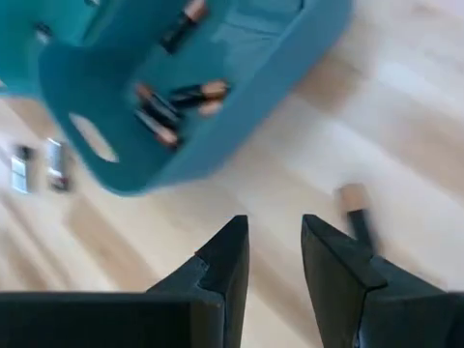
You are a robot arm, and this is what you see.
nearest to tool tip (the silver-and-black battery @ column 20, row 159 vs the dark duracell battery @ column 190, row 96): The dark duracell battery.
lateral correction for the silvery Energizer battery @ column 57, row 156: 188 millimeters to the left.
the silvery Energizer battery @ column 57, row 156 depth along approach from the gripper tips: 194 millimeters.
